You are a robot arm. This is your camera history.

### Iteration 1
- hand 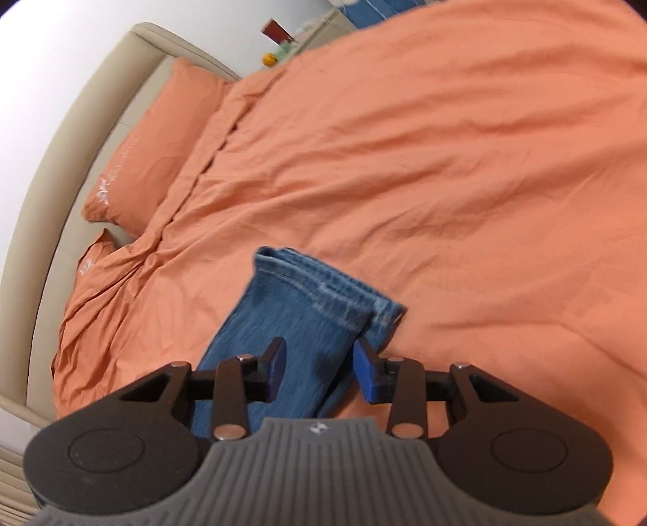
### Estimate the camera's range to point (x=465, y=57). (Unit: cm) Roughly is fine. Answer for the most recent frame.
22 cm


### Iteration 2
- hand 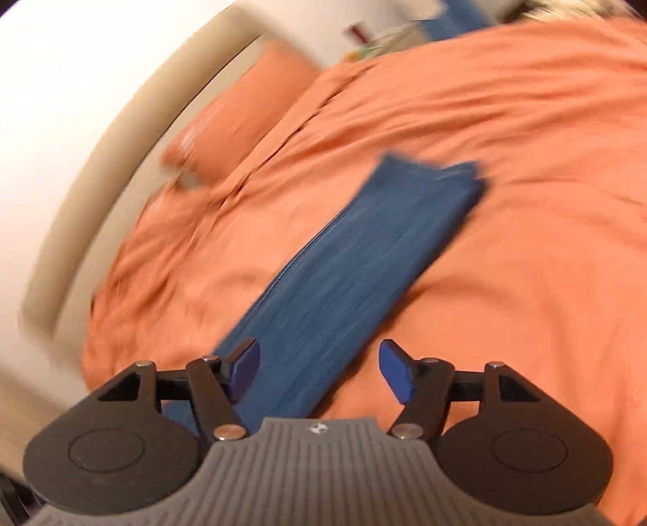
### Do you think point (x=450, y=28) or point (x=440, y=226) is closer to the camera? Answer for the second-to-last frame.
point (x=440, y=226)

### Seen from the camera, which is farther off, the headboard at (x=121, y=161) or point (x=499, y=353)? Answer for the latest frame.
the headboard at (x=121, y=161)

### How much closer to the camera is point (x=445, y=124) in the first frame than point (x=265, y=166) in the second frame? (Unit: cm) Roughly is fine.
50 cm

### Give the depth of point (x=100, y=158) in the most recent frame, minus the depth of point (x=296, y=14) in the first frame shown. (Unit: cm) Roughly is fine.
-19 cm

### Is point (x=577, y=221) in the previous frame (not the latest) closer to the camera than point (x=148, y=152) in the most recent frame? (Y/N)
Y

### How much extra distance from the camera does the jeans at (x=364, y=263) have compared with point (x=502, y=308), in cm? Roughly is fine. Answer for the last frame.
12 cm

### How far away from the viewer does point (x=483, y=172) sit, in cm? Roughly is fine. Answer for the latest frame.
26 cm

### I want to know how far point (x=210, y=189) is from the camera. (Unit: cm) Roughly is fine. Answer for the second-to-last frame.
52 cm

